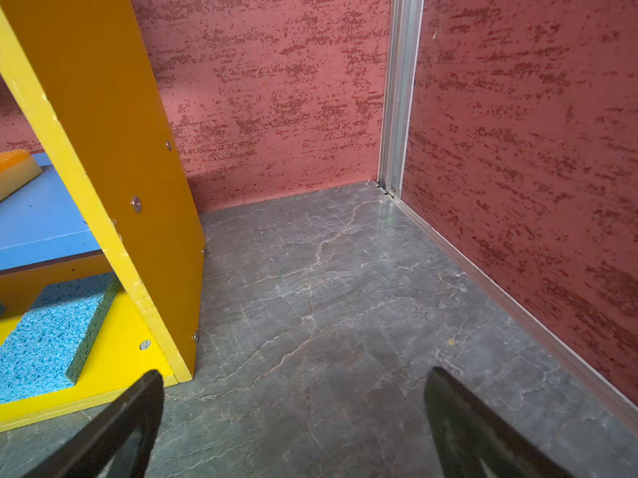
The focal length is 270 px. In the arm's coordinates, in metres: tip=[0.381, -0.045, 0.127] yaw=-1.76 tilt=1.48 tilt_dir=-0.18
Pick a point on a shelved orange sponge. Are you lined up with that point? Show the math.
Shelved orange sponge: at (11, 168)
Spot straight below the gripper: below the picture
Gap right in the picture ≈ -0.201 m
Gap up in the picture ≈ 0.143 m
Picture right, in the arm's axes = (cos(yaw), sin(yaw)) = (cos(-1.76), sin(-1.76)) = (-0.188, -0.982)
Picture up, in the arm's axes = (-sin(yaw), cos(yaw)) = (0.982, -0.188)
Move = gap right × picture right + gap up × picture up = -0.201 × (-0.188, -0.982) + 0.143 × (0.982, -0.188) = (0.178, 0.170) m
Goal = tip + move = (0.381, -0.045) + (0.178, 0.170) = (0.559, 0.125) m
Distance to move = √(0.178² + 0.170²) = 0.246 m
Lined up (within 0.02 m)? 0.246 ≥ 0.02, so no
